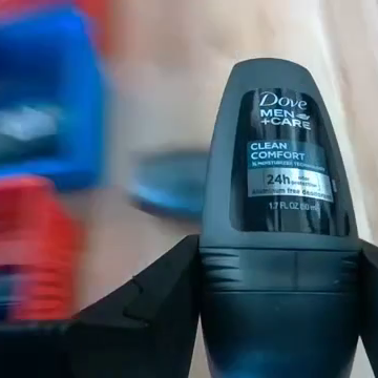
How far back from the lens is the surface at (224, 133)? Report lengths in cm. About 10.6 centimeters.
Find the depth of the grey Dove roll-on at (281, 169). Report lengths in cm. It's roughly 9.2 centimeters from the lens.
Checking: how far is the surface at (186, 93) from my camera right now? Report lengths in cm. About 25.0 centimeters.
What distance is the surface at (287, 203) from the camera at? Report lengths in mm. Somewhere near 88 millimeters.
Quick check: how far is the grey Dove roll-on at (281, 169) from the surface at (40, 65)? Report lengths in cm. Somewhere around 24.4 centimeters.
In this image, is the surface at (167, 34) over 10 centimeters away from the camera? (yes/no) yes
